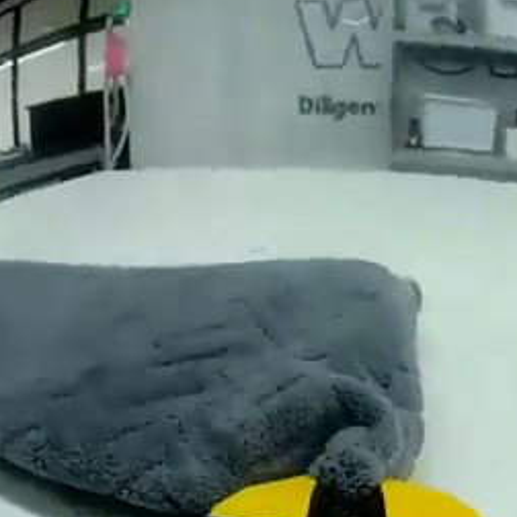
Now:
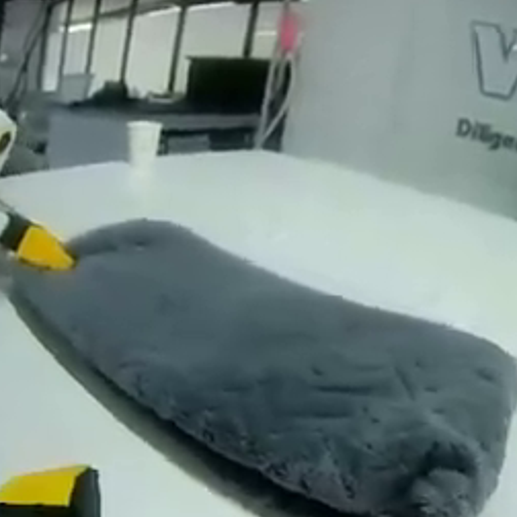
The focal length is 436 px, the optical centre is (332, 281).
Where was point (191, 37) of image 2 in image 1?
[27, 87]
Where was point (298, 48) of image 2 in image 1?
[128, 70]
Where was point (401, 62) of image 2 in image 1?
[230, 58]
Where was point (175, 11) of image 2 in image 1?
[8, 65]
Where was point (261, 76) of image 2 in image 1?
[98, 106]
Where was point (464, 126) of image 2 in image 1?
[306, 103]
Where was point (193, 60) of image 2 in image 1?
[33, 109]
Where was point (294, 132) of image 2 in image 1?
[140, 152]
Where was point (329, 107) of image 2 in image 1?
[169, 121]
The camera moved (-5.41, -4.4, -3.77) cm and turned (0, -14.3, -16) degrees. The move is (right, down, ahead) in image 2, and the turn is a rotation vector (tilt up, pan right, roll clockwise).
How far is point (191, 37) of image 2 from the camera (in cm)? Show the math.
Same point in image 1: (27, 87)
Lens distortion: too large to triangulate
Depth ≈ 373.2 cm
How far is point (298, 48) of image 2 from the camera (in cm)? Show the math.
Same point in image 1: (128, 70)
Lens distortion: too large to triangulate
Depth ≈ 254.5 cm
